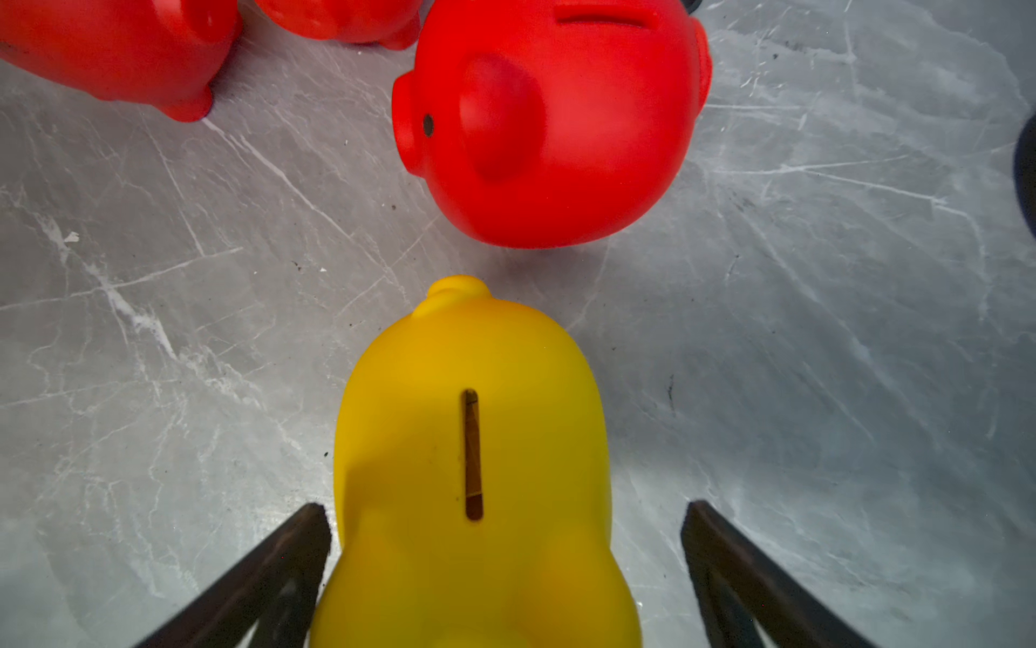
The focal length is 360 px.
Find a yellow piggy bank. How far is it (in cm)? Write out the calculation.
Location: (470, 427)
Endpoints: (334, 461), (607, 461)
Span in the image = 607 - 334 = 273 px
Actual span ≈ 7.7 cm
Distance from the camera = focal length · actual span / span in the image = 360 · 7.7 / 273 = 10.2 cm
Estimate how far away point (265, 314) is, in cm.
19.7
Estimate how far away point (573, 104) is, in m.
0.111
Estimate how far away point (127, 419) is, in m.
0.189
